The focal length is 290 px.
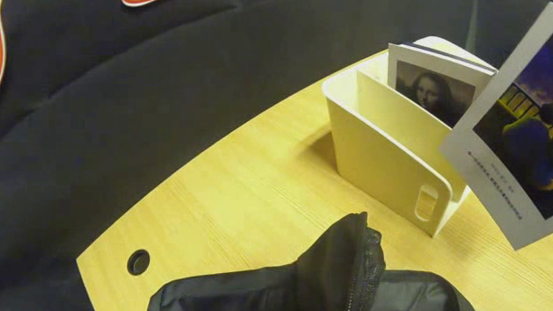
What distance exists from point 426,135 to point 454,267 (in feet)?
0.731

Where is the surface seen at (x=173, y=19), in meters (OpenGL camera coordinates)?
(-0.162, 0.238, -0.373)

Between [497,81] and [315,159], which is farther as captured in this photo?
[315,159]

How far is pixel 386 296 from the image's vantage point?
27.4cm

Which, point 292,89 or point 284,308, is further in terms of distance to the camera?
point 292,89

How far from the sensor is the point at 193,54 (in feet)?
1.450

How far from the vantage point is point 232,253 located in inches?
16.55

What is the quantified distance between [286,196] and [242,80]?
0.270m

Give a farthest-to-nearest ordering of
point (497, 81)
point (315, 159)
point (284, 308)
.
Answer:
point (315, 159), point (284, 308), point (497, 81)

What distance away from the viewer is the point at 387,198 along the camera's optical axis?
1.342 feet

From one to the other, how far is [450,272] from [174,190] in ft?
1.673

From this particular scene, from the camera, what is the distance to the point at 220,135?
1.981 feet

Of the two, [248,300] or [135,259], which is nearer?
[248,300]

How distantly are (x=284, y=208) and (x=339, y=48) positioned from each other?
0.476 metres

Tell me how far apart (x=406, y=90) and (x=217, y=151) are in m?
0.382

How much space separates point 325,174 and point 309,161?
48mm

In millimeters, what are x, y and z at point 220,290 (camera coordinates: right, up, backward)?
(-77, -186, -321)

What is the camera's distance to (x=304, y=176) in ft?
1.654

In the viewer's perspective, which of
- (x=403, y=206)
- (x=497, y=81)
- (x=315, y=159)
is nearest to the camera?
(x=497, y=81)

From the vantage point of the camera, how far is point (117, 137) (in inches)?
17.17

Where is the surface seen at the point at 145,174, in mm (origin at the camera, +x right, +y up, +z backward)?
(-254, -29, -522)

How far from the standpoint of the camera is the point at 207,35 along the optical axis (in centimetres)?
43.3

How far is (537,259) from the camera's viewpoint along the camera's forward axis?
289mm
